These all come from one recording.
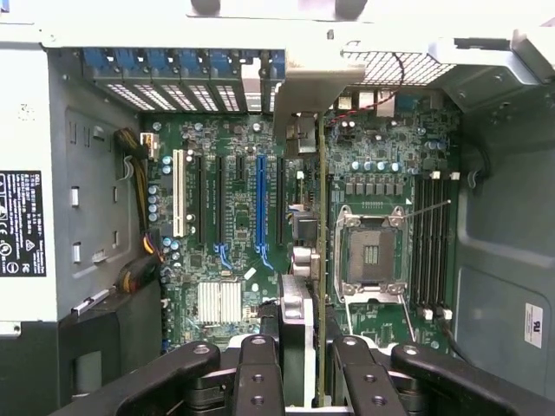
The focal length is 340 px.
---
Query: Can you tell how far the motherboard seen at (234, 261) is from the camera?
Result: 14.0 inches
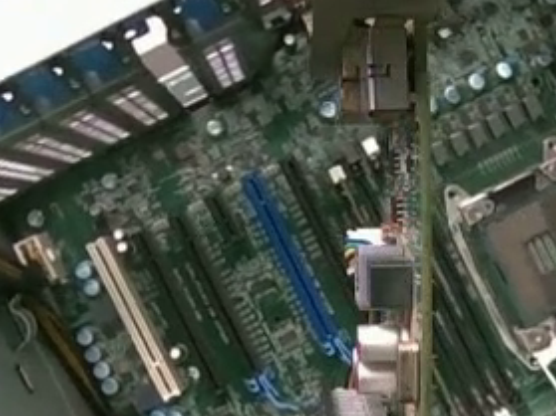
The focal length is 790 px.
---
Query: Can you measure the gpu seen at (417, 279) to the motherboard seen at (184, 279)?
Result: 10.7 inches
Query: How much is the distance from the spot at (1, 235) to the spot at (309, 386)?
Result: 6.7 inches
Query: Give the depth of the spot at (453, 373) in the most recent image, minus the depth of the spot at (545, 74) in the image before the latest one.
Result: 6.9 inches
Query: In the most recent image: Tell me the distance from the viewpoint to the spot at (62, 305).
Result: 15.8 inches
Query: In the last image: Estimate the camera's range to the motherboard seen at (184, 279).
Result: 15.6 inches
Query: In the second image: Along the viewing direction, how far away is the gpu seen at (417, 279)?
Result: 5.3 inches
